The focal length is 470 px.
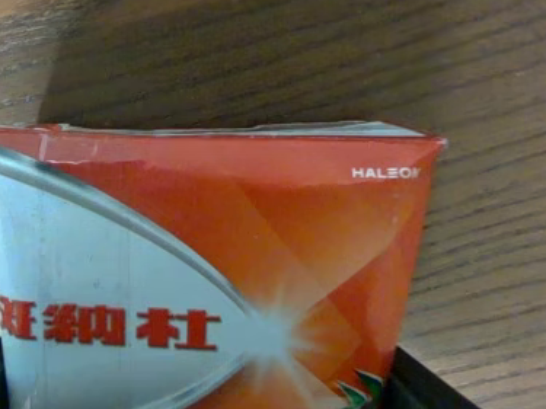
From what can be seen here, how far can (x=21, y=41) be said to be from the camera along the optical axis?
3.36 inches

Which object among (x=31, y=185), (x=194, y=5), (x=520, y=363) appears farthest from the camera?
(x=520, y=363)

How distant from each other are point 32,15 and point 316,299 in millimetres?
74

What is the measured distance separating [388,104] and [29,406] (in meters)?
0.083

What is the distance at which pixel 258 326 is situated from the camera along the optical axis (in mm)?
69

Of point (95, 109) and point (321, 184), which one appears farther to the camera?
point (95, 109)

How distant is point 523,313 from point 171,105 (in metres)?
0.087

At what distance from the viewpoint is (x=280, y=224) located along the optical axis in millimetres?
66

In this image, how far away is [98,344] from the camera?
66mm

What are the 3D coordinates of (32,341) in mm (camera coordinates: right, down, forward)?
(-35, 20, 65)

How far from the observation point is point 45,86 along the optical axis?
8.8cm

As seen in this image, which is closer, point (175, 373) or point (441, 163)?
point (175, 373)

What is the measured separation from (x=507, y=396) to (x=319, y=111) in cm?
7.8

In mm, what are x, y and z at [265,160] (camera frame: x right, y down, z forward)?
(-1, -6, 64)

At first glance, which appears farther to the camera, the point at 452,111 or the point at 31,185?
the point at 452,111

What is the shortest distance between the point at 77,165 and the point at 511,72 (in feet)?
0.274

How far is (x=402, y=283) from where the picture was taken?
0.072 meters

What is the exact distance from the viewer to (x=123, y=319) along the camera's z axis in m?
0.066

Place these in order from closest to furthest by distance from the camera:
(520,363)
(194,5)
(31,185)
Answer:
(31,185), (194,5), (520,363)

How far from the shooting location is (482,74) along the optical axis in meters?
0.098

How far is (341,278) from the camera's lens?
0.069 m

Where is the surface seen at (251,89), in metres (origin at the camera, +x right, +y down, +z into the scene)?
(-0.004, -0.023, 0.093)
